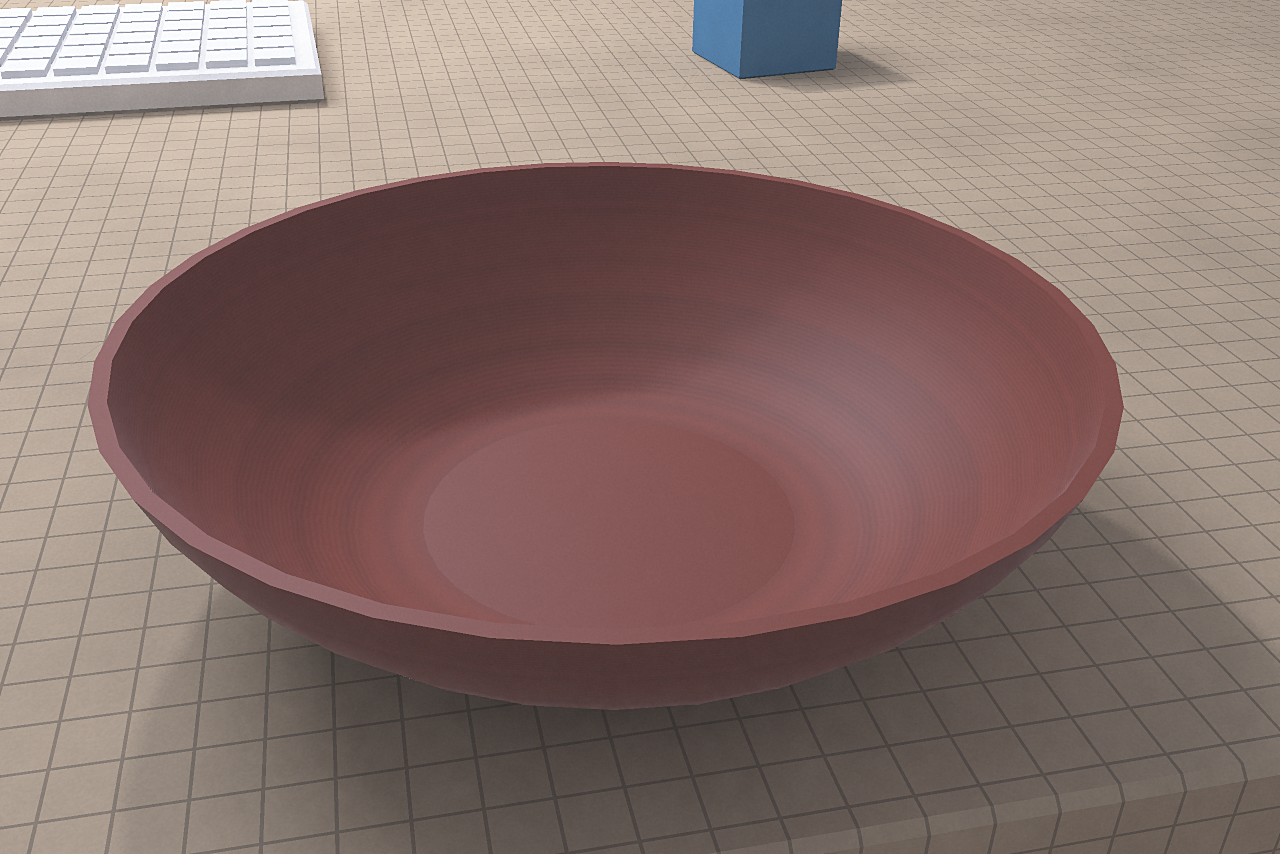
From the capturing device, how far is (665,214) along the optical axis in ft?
1.045

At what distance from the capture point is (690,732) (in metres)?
0.214

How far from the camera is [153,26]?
21.92 inches

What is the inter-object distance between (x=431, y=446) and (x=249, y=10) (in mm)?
399

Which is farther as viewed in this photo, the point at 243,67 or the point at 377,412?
the point at 243,67

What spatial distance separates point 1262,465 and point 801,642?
17.3 cm

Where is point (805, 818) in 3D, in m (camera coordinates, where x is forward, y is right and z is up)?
(0.198, 0.026, -0.061)

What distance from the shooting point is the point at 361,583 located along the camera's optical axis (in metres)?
0.236

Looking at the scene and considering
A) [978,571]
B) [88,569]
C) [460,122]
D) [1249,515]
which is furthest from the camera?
[460,122]

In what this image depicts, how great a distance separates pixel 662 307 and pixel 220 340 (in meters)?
0.107

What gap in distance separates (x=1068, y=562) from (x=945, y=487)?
0.031 meters

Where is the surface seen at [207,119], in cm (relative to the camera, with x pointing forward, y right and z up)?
(49.9, -17.0, 12.1)

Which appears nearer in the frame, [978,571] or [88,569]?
[978,571]

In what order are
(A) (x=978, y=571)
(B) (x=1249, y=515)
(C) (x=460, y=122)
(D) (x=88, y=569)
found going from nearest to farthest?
1. (A) (x=978, y=571)
2. (D) (x=88, y=569)
3. (B) (x=1249, y=515)
4. (C) (x=460, y=122)

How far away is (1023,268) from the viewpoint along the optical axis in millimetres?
266

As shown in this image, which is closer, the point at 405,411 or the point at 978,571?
the point at 978,571

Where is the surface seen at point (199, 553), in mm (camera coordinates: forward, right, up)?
(178, -62, -18)

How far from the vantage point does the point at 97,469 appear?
281 mm

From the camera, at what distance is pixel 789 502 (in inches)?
10.52

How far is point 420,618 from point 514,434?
12.7cm

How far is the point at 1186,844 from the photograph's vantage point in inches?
8.47

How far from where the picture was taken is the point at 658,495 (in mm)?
269

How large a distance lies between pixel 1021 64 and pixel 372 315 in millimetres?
409
